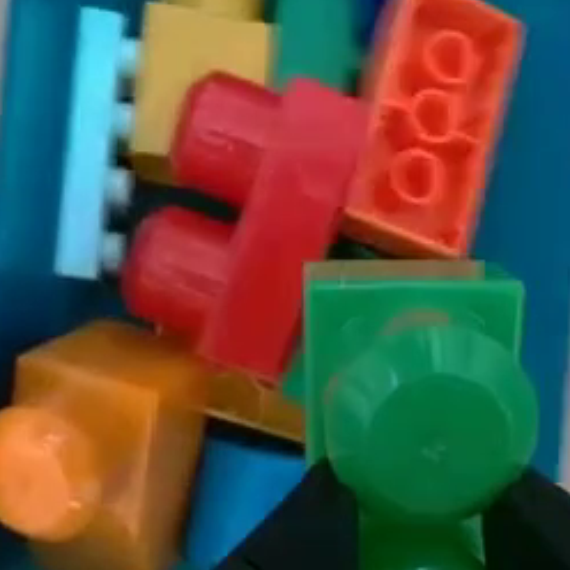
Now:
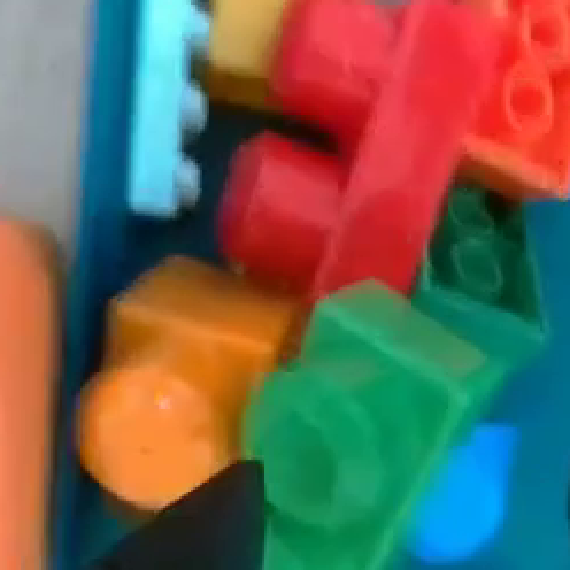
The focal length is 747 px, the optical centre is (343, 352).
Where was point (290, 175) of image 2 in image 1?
[186, 240]
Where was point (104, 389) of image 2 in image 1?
out of view
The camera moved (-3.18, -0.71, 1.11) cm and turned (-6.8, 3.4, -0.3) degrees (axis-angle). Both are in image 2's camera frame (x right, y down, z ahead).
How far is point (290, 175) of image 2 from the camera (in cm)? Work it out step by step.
Same point in image 1: (186, 240)
Lens distortion: small
With the camera's turn undone = (186, 240) rotated by (6.8, -3.4, 0.3) degrees = (135, 144)
Disparity in x = 135 - 290 = -155 px
Pixels from centre = 135 - 343 = -208 px
Depth = (focal length * move right - pixels from centre * move ahead) / disparity = (747 * (-3.18) - (-208) * 1.11) / (-155) = (-2375.46 - (-230.88)) / (-155) = -2144.58 / (-155) = 13.8 cm
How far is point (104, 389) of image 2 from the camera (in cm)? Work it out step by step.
Same point in image 1: out of view, so can't triangulate
Depth by eye ≈ 11.7 cm
